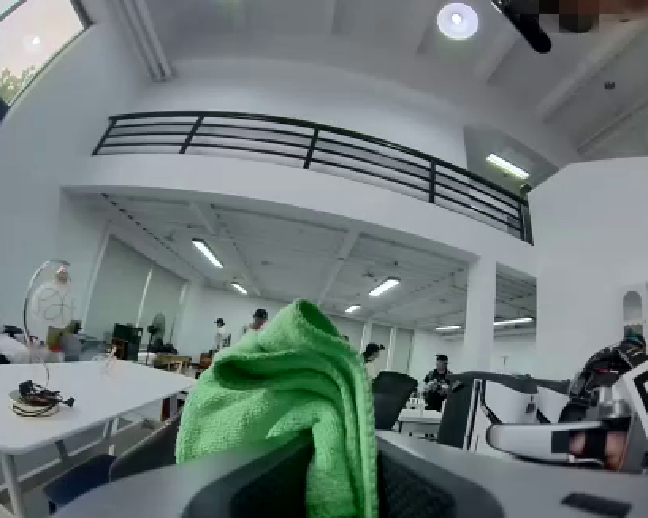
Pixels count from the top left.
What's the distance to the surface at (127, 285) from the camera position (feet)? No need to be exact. 13 feet
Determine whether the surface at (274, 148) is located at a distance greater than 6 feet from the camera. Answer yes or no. yes
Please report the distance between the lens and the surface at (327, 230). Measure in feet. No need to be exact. 11 feet
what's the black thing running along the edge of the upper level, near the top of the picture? it's a metal railing.
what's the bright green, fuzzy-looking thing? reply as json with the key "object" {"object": "towel"}
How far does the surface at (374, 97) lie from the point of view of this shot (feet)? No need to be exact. 12 feet
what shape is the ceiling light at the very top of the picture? round
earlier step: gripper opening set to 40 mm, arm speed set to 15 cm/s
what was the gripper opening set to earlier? 40 mm
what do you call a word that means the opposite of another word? a word with the opposite meaning is called an antonym.
